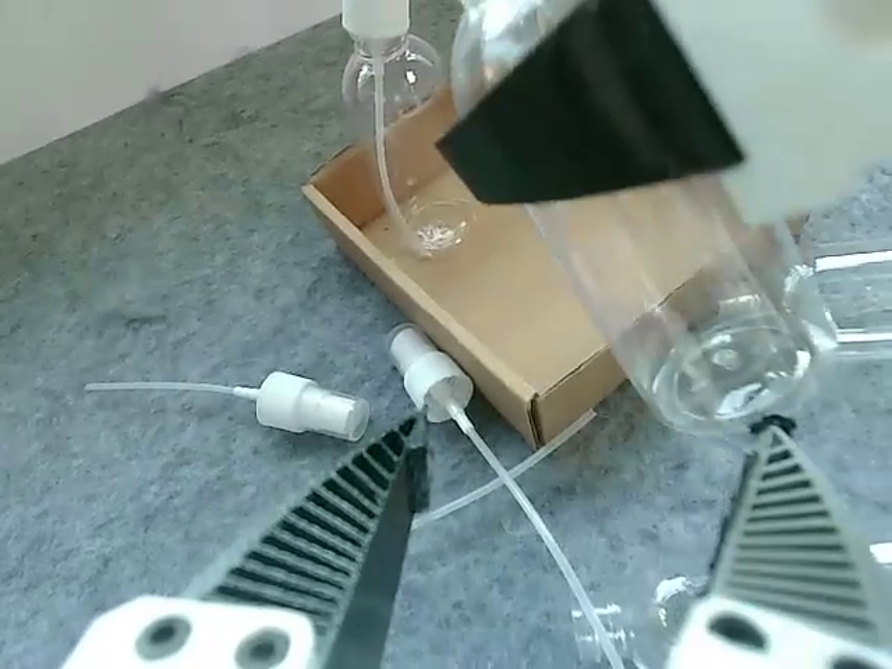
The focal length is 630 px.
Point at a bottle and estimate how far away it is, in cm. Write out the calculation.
Pixel: (395, 77)
Opposite edges: (354, 135), (438, 117)
Span in the image = √((438 - 354)² + (135 - 117)²) = 86 px
Physical span ≈ 3.4 cm
Depth = focal length × physical span / span in the image = 630 × 3.4 / 86 = 24.9 cm
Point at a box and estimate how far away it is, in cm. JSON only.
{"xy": [494, 300], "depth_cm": 27.6}
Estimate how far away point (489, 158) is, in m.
0.096
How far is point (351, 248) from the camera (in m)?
0.273
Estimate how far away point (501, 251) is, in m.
0.290
